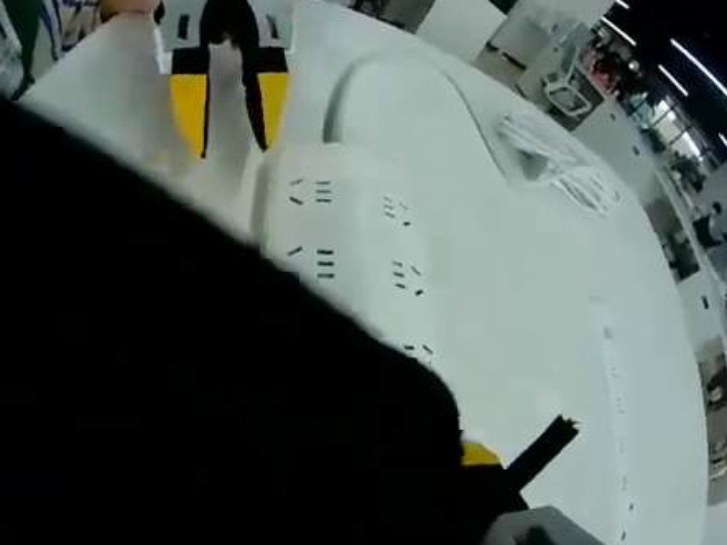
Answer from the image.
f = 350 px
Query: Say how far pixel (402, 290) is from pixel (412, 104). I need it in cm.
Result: 23.6cm
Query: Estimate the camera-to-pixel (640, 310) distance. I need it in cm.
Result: 40.2cm
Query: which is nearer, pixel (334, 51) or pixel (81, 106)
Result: Pixel (81, 106)
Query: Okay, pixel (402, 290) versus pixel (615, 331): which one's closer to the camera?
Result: Pixel (402, 290)
